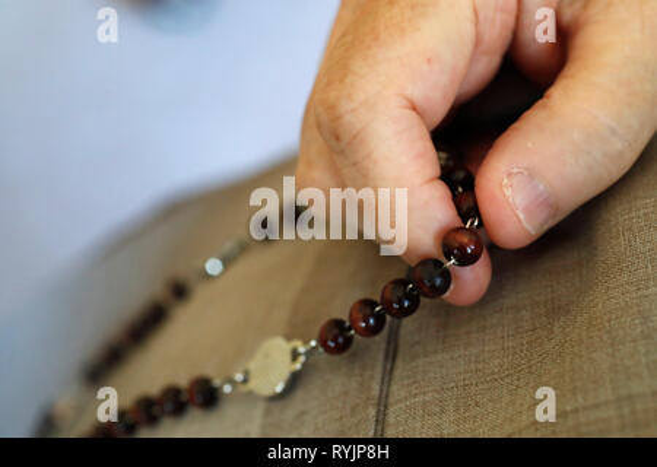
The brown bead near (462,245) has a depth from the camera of 18.7 centimeters.
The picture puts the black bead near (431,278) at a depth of 19.2 centimeters.
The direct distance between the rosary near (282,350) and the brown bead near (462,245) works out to 5.6 centimeters.
